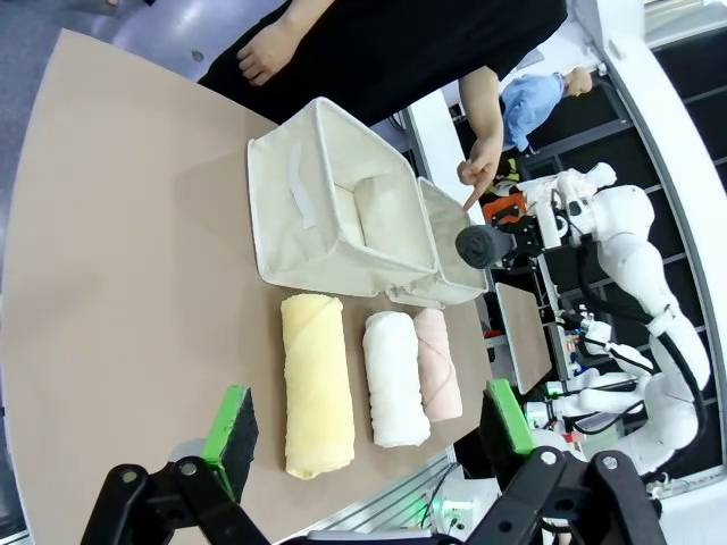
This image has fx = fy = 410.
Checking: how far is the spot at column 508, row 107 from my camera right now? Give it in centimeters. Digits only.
206.0

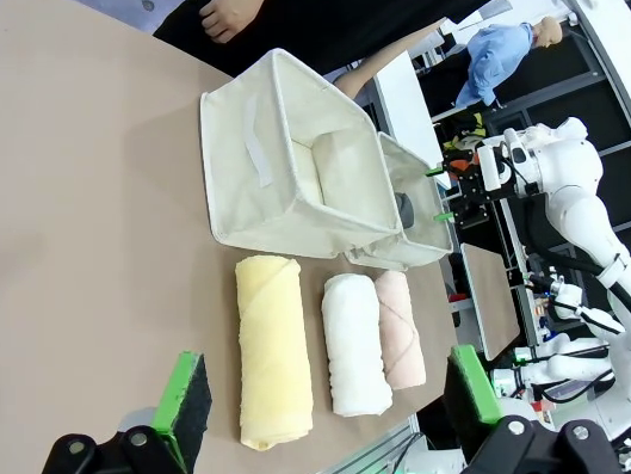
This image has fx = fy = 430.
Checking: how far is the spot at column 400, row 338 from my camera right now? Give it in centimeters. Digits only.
73.4

